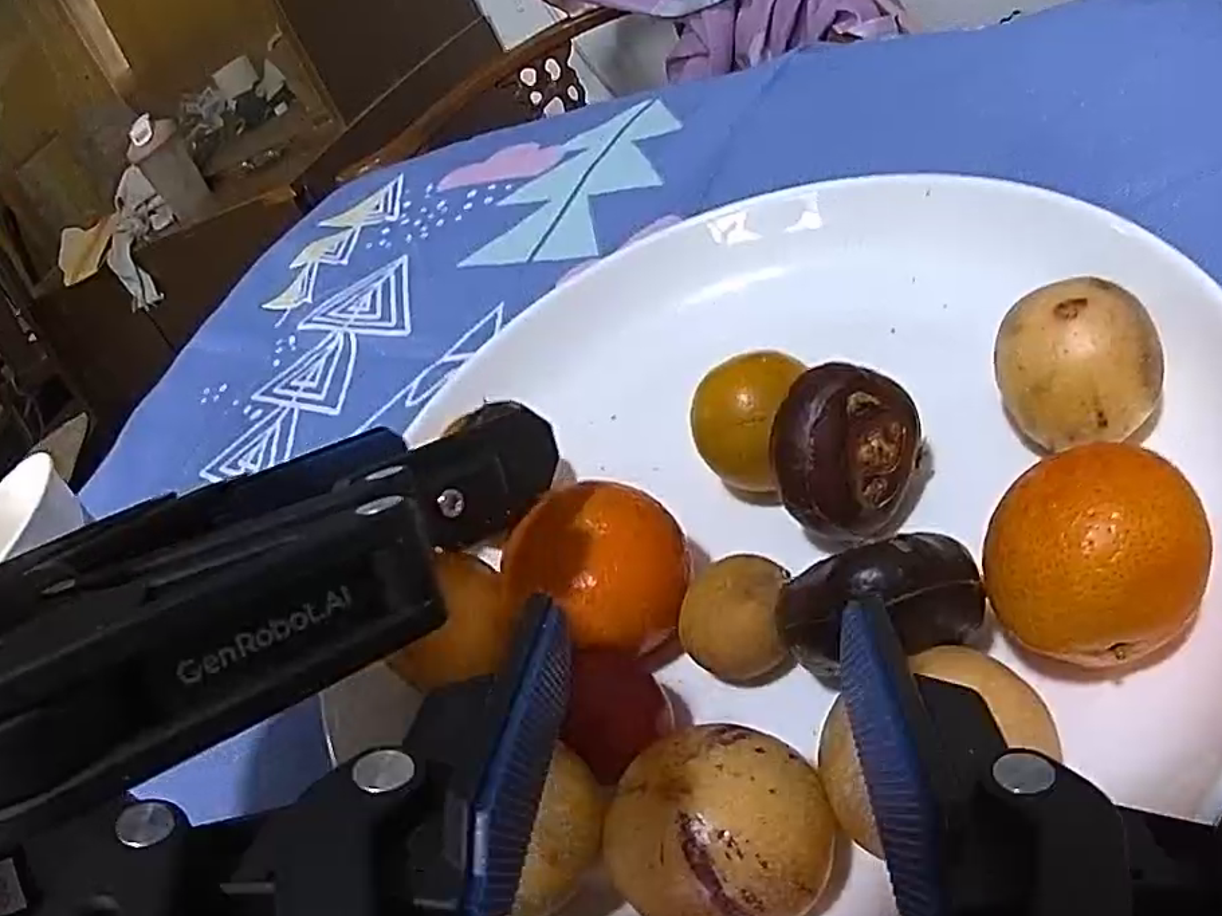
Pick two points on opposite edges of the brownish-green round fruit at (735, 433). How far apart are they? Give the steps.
Real span ≈ 3.5 cm
Opposite edges: (724, 482), (755, 351)
Span in pixels = √((755 - 724)² + (482 - 351)²) = 135 px
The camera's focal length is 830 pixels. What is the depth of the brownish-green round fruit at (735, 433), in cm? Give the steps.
Depth = focal length · real span / span in pixels = 830 · 3.5 / 135 = 21.5 cm
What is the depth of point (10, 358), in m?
1.396
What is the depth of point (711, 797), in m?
0.131
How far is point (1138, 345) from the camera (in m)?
0.179
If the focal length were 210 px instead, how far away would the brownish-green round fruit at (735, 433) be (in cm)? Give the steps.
Depth = focal length · real span / span in pixels = 210 · 3.5 / 135 = 5.4 cm
